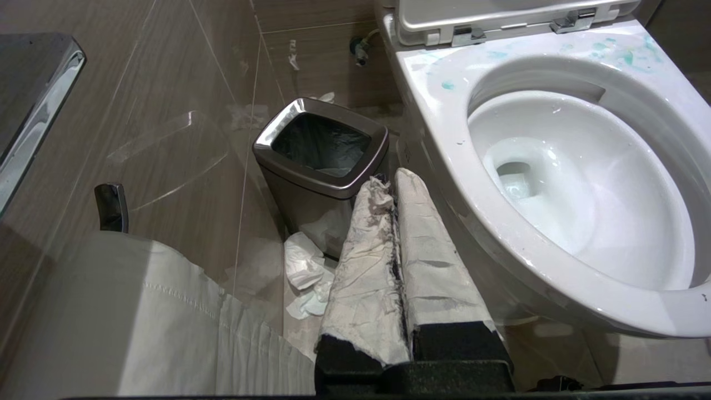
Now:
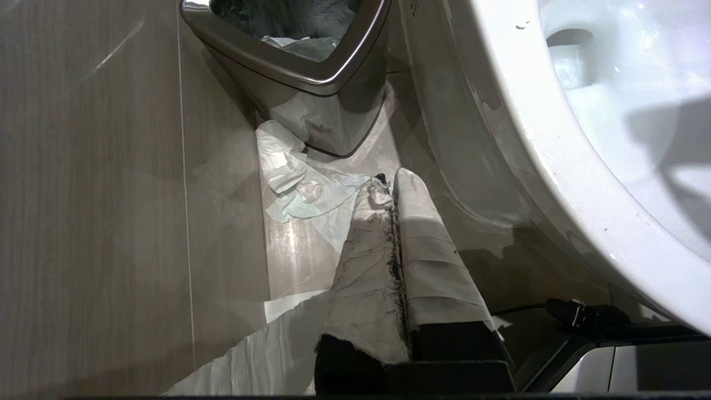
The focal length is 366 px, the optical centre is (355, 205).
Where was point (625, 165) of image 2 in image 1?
[563, 244]
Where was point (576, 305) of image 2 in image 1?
[559, 377]
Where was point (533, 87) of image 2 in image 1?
[470, 173]
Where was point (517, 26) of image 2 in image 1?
[458, 143]
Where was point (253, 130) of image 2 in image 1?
[283, 242]
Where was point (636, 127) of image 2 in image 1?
[568, 220]
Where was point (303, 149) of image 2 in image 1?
[322, 256]
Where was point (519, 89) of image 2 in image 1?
[461, 174]
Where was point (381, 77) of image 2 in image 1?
hidden
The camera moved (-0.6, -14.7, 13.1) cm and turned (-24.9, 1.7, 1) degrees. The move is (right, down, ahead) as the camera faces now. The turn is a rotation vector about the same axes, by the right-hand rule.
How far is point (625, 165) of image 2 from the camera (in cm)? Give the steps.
In image 1: (563, 244)
Lens distortion: small
Without the rotation = (563, 244) rotated by (24.9, -1.7, -1) degrees = (558, 77)
Disparity in y = 77 - 165 = -88 px
Pixels from centre = 77 - 205 = -128 px
Depth = (focal length * move down - pixels from centre * move ahead) / disparity = (366 * (-14.7) - (-128) * 13.1) / (-88) = (-5380.2 - (-1676.8)) / (-88) = -3703.4 / (-88) = 42.1 cm
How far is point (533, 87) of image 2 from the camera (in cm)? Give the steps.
In image 1: (470, 173)
Lens distortion: small
Without the rotation = (470, 173) rotated by (24.9, -1.7, -1) degrees = (472, -7)
Disparity in y = -7 - 87 = -94 px
Pixels from centre = -7 - 205 = -212 px
Depth = (focal length * move down - pixels from centre * move ahead) / disparity = (366 * (-14.7) - (-212) * 13.1) / (-94) = (-5380.2 - (-2777.2)) / (-94) = -2603 / (-94) = 27.7 cm
